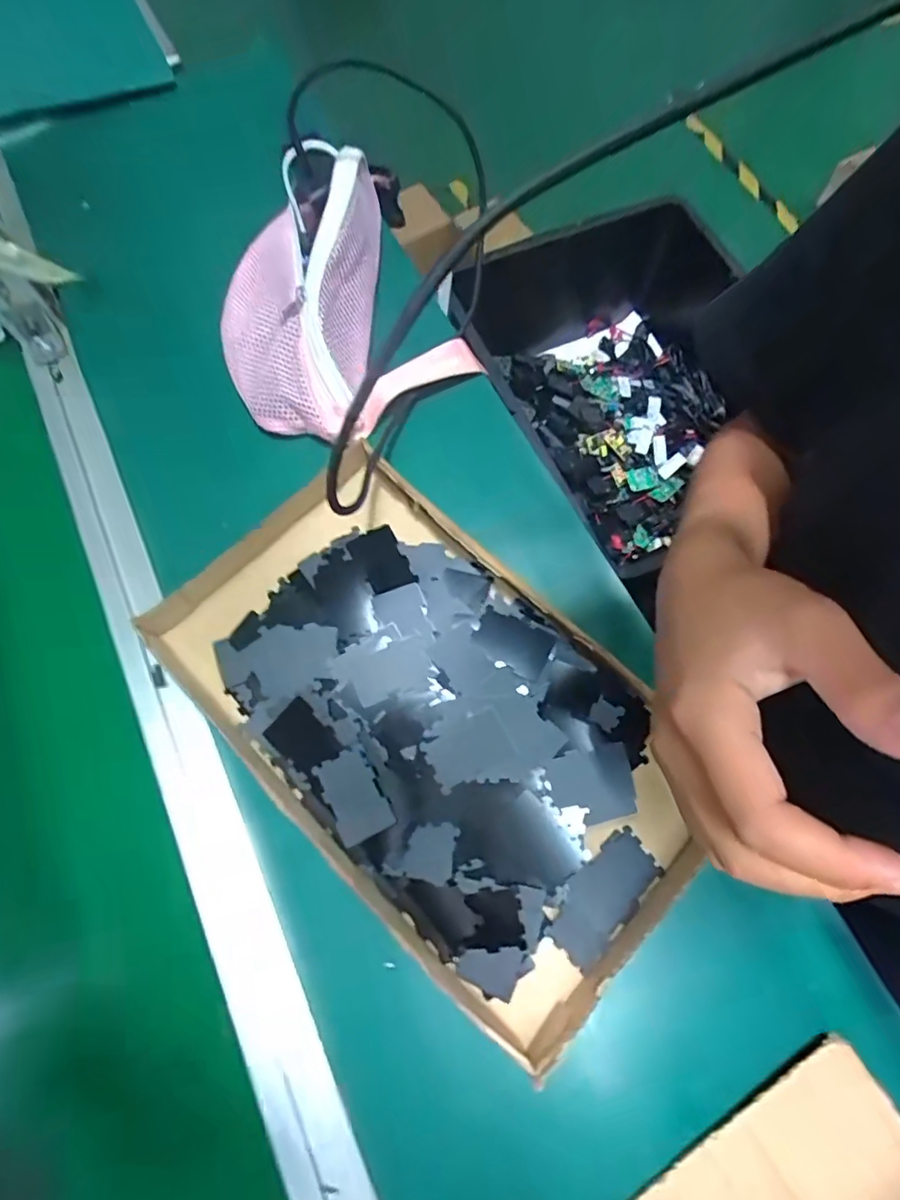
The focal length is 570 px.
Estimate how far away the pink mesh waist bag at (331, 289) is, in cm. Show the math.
Edge pixels: (289, 148), (419, 388)
Physical size ≈ 21.1 cm
Size in the image = √((419 − 289)² + (388 − 148)²) = 273 px
Depth = focal length × physical size / size in the image = 570 × 21.1 / 273 = 44.1 cm
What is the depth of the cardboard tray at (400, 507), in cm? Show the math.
Edge pixels: (252, 530), (629, 959)
Physical size ≈ 37.3 cm
Size in the image = √((629 − 252)² + (959 − 530)²) = 571 px
Depth = focal length × physical size / size in the image = 570 × 37.3 / 571 = 37.2 cm
